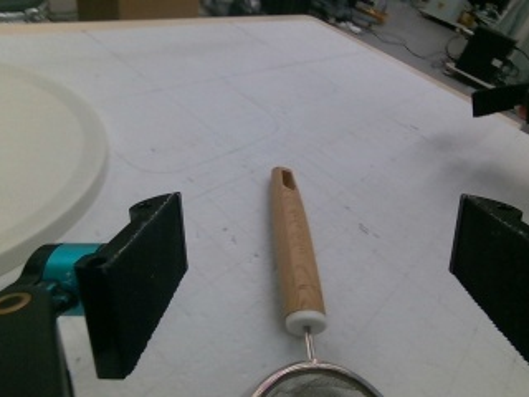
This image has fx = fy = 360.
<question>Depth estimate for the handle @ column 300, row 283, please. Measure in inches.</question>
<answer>Relative to the camera, the handle @ column 300, row 283 sits at a depth of 7 in.</answer>
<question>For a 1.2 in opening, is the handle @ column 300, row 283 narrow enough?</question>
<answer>yes</answer>
